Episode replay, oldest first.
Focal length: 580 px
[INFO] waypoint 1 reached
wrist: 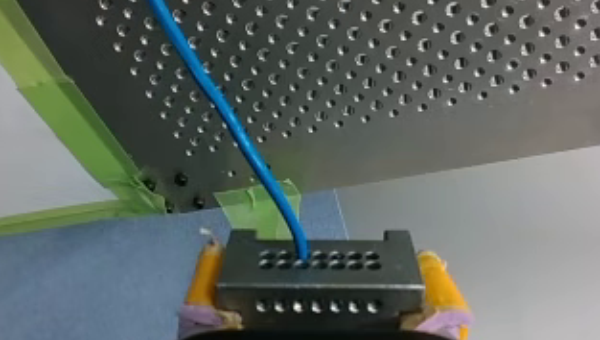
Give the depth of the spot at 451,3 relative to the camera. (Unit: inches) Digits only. 13.4
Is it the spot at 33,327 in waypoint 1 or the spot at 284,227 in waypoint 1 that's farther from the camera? spot at 33,327 in waypoint 1
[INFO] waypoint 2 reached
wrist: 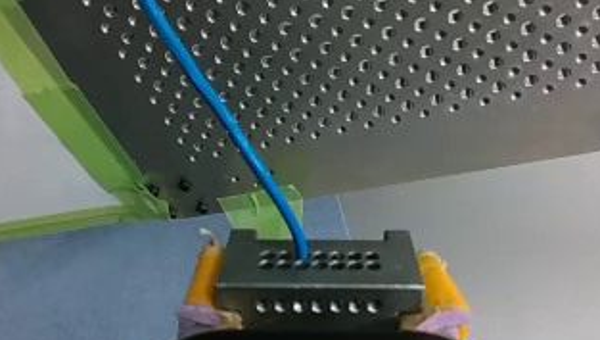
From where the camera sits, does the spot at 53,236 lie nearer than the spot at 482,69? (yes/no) No.
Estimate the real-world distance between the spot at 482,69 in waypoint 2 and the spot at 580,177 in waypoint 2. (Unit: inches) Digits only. 19.8
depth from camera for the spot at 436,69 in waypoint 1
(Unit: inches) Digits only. 14.8
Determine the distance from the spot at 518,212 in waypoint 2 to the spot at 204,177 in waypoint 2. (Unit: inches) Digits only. 20.2
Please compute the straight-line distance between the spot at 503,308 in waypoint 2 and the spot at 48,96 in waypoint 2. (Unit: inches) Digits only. 25.3
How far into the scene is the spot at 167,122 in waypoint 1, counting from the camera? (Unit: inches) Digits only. 16.8
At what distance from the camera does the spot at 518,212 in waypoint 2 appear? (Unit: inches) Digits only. 31.7
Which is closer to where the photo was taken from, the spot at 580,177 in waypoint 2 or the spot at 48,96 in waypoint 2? spot at 48,96 in waypoint 2
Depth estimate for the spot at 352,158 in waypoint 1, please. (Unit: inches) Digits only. 17.4
